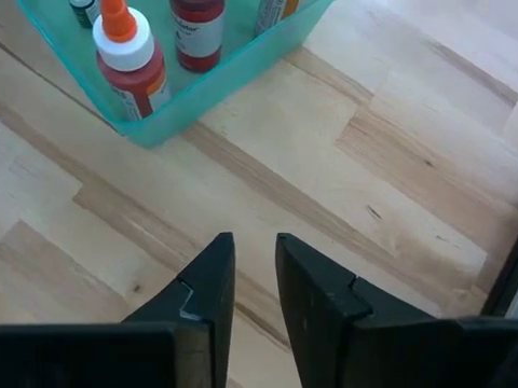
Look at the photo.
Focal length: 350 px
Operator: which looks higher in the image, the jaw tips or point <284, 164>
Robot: Point <284, 164>.
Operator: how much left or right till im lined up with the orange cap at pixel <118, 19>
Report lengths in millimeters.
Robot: left: 59
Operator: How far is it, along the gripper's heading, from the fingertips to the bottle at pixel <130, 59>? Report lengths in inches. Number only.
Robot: 3.3
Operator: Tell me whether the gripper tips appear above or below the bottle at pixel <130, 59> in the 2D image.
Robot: Below.
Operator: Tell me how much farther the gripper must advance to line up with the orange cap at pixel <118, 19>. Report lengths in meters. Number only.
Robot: 0.074
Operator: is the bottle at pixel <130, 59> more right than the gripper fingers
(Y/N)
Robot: N.
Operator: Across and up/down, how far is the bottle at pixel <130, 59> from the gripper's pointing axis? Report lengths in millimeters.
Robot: left: 58 and up: 56
